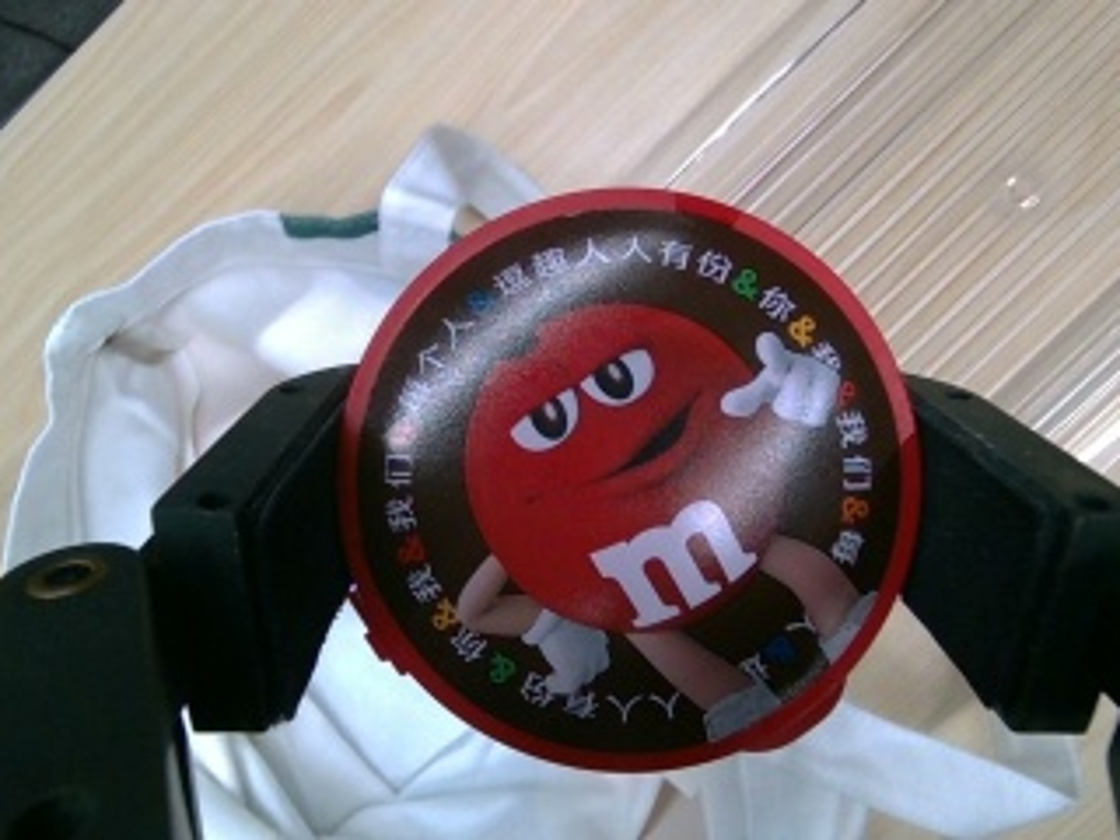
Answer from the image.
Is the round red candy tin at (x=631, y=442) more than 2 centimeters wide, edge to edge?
Yes

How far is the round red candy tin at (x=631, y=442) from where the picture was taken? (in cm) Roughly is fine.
7 centimeters

